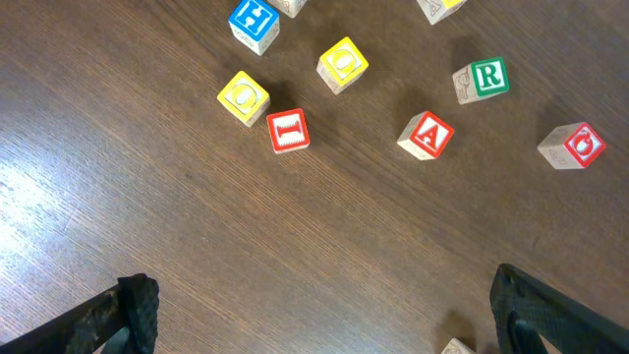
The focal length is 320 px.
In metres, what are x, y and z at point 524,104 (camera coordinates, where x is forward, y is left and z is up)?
(0.306, -0.202, 0.071)

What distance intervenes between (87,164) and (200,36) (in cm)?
14.8

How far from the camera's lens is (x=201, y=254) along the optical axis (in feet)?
0.924

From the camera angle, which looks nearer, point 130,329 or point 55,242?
point 130,329

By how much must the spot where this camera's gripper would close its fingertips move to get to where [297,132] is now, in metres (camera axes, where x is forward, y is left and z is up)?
(0.163, 0.014, 0.070)

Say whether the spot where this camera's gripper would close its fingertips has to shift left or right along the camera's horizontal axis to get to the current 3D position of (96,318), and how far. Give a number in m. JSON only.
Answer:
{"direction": "left", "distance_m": 0.048}

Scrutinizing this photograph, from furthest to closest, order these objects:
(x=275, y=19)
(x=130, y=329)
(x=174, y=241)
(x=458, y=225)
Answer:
(x=458, y=225) > (x=174, y=241) > (x=275, y=19) > (x=130, y=329)

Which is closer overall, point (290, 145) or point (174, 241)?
point (290, 145)

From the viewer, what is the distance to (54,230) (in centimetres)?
27.1

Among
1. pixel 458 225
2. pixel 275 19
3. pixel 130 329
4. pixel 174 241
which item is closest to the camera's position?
pixel 130 329

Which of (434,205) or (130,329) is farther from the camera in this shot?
(434,205)

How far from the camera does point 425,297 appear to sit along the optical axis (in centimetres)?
29.8

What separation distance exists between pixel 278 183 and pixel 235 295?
0.107 meters

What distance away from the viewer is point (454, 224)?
0.986 ft

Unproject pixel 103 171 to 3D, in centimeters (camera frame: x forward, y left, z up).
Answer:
(27.4, 18.4, 0.5)

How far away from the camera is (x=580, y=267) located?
1.020ft

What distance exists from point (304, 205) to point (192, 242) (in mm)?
104

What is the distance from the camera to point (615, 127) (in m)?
0.314

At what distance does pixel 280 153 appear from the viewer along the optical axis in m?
0.287

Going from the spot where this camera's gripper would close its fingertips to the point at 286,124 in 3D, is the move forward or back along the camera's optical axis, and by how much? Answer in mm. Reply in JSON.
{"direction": "forward", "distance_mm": 162}

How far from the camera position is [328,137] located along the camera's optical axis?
291 mm

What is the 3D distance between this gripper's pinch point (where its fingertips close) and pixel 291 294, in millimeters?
207

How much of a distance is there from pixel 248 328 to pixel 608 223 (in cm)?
36.4

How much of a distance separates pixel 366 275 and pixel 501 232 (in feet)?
0.453

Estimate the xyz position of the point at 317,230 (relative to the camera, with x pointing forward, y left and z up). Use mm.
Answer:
(290, -2, -48)

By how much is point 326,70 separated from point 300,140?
6.3 centimetres

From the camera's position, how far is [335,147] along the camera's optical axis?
0.955ft
